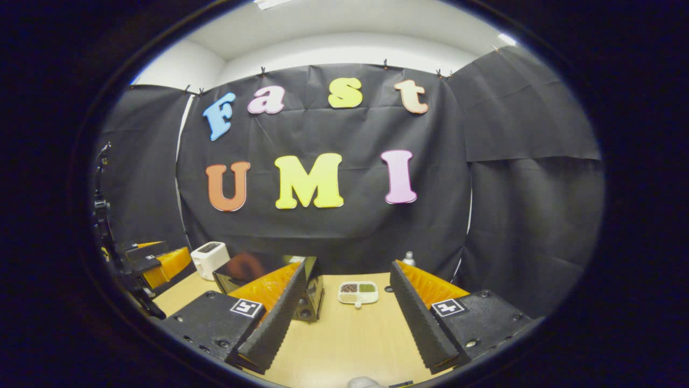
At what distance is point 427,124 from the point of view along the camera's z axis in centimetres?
78.5

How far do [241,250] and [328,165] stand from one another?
0.693 metres

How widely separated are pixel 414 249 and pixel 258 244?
0.811m

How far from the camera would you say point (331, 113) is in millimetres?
819

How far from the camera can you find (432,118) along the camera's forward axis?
0.783 meters

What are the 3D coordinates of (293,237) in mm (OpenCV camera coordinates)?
(-261, 223, 811)

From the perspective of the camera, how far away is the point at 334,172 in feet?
2.672

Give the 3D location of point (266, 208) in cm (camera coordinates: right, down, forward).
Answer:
(-39.4, 5.9, 79.7)

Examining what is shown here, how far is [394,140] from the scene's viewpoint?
31.91 inches

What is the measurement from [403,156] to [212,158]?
1027mm

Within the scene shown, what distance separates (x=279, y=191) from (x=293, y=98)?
24.30 inches

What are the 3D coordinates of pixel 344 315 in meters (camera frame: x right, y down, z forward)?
(-0.005, 0.458, 0.462)

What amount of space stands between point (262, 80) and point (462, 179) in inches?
56.18

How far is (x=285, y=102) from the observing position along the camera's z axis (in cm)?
81.1

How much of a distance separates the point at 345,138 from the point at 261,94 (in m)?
0.649

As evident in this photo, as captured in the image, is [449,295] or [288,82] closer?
[449,295]

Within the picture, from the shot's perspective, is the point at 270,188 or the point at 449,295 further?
the point at 270,188

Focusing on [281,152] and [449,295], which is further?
[281,152]

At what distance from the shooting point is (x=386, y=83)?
817 millimetres

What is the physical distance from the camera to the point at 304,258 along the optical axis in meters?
0.574

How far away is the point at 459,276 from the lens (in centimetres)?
78.2
